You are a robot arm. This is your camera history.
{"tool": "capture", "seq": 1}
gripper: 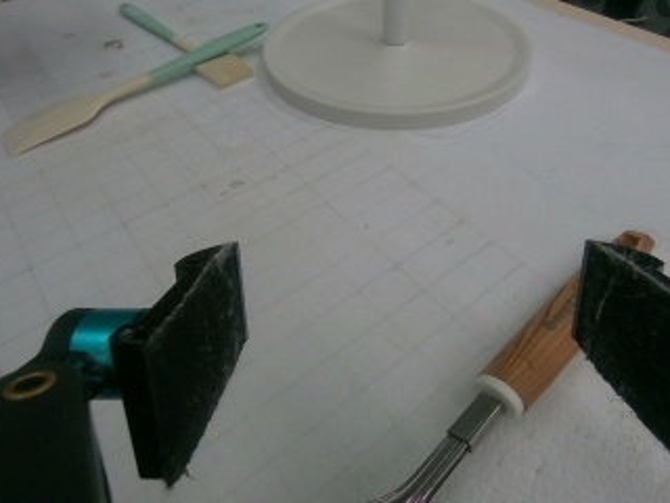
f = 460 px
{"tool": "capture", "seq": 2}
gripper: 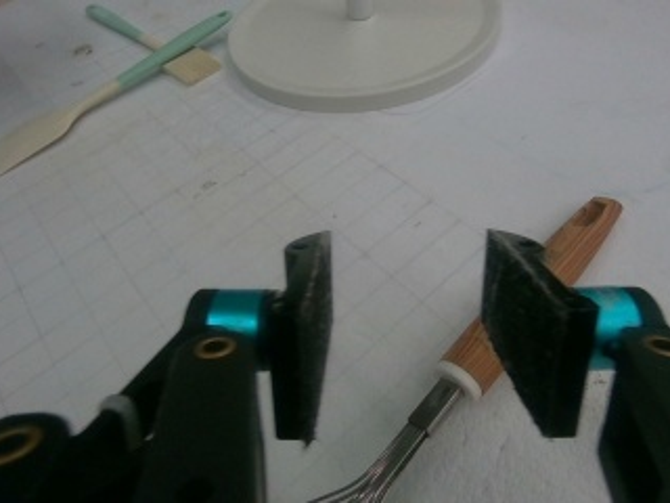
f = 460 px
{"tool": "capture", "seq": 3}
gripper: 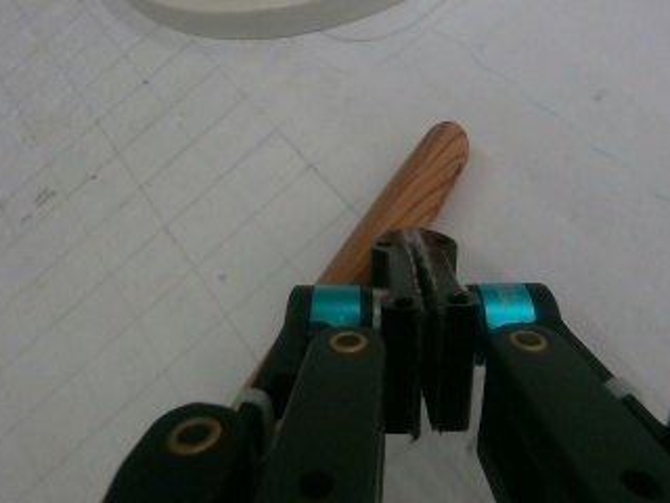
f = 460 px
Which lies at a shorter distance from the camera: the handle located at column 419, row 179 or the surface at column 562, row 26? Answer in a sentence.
Between the surface at column 562, row 26 and the handle located at column 419, row 179, the nearer to the camera turns out to be the handle located at column 419, row 179.

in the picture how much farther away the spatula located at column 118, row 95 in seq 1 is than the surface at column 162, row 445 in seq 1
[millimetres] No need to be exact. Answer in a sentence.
Subtracting the depth of the surface at column 162, row 445 in seq 1 from that of the spatula located at column 118, row 95 in seq 1 gives 269 mm.

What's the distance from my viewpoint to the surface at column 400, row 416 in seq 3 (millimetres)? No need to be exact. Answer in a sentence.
The distance from the camera to the surface at column 400, row 416 in seq 3 is 79 mm.

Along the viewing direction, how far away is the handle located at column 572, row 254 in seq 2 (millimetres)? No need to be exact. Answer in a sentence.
Measured from the camera, the handle located at column 572, row 254 in seq 2 is 192 mm away.

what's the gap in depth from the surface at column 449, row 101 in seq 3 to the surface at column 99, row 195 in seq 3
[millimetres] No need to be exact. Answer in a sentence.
Seen from the camera, the surface at column 99, row 195 in seq 3 lies further off than the surface at column 449, row 101 in seq 3 by about 29 mm.

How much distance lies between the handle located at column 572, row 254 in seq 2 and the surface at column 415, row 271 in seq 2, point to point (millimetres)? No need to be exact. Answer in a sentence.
The vector from the handle located at column 572, row 254 in seq 2 to the surface at column 415, row 271 in seq 2 has a length of 69 mm.

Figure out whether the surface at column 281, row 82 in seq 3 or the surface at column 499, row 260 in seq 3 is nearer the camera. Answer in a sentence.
Between the surface at column 499, row 260 in seq 3 and the surface at column 281, row 82 in seq 3, the one closer to the camera is the surface at column 499, row 260 in seq 3.

